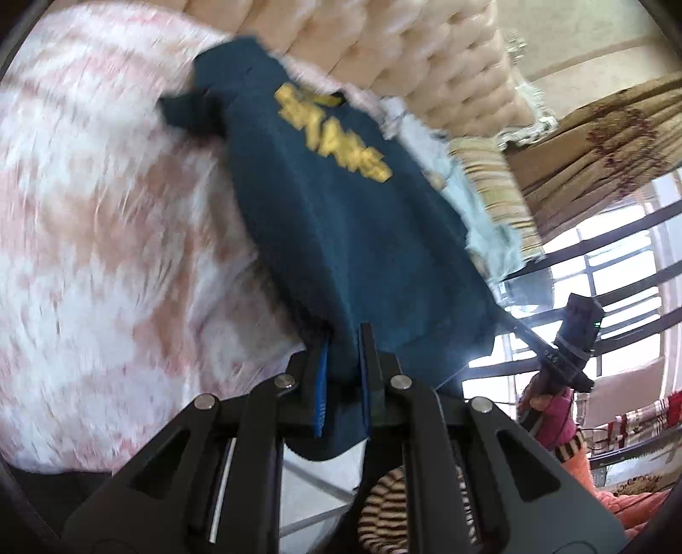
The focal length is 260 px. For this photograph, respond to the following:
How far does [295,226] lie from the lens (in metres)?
0.128

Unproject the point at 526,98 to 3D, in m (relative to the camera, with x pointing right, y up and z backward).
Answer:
(0.837, 0.784, -0.778)

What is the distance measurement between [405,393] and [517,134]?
1.382 m

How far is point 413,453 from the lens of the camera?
0.050m

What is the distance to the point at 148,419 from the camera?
0.109 meters

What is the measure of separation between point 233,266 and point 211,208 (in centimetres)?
5.1

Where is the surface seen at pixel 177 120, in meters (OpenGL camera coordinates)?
(-0.146, 0.133, -0.169)

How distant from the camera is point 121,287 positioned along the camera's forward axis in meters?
0.121

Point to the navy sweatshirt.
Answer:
[350,239]

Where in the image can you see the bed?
(107, 239)

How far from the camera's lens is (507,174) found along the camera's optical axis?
87.0 centimetres

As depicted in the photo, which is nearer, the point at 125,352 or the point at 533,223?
the point at 125,352

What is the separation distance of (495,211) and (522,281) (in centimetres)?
79.7

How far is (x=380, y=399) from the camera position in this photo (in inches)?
2.82

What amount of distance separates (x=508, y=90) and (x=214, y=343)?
1.139 meters

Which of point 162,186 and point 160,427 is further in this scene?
point 162,186

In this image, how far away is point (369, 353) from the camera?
9.4cm

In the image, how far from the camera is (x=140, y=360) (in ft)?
0.392

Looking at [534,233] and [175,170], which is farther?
[534,233]
